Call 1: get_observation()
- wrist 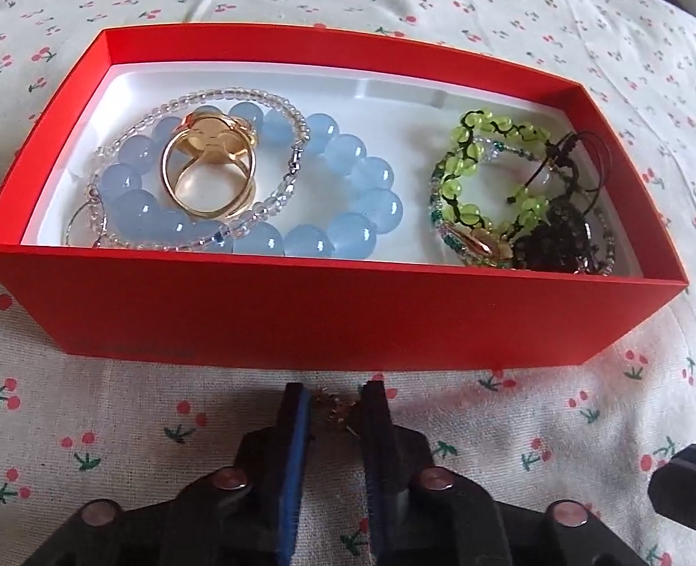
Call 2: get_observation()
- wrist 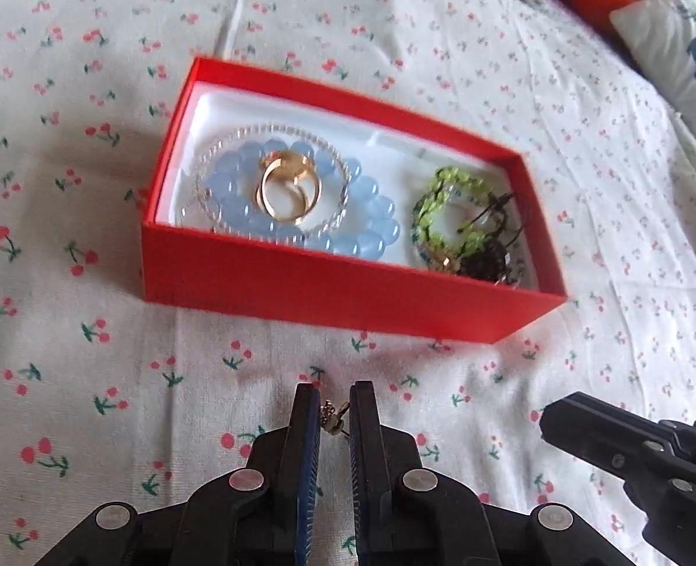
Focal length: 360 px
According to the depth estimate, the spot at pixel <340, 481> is 0.162 metres from the camera.
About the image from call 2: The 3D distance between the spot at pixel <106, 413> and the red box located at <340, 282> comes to 0.100 metres.
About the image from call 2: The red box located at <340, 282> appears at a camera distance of 0.155 metres.
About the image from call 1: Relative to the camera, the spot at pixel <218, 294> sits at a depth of 0.083 metres.
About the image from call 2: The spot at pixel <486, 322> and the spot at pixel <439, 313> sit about 0.029 metres from each other.
